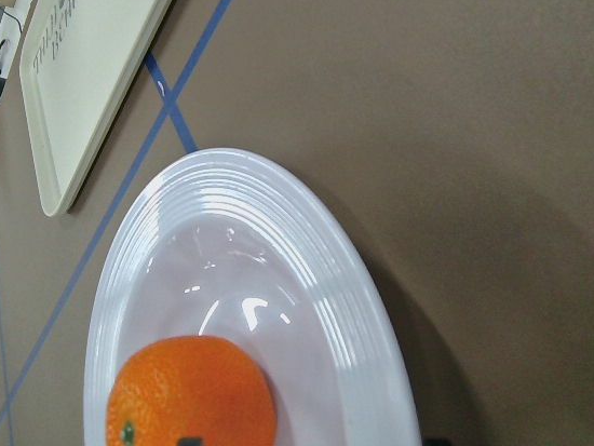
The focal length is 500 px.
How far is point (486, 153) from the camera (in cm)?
16.1
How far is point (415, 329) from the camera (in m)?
0.17
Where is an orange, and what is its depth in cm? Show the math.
Pixel: (186, 389)
Opposite edges: (111, 390), (269, 390)
Apparent span = 269 - 111 = 158 px
Real span ≈ 6.2 cm
Distance from the camera = focal length * real span / apparent span = 500 * 6.2 / 158 = 19.6 cm
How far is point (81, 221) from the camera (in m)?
0.42
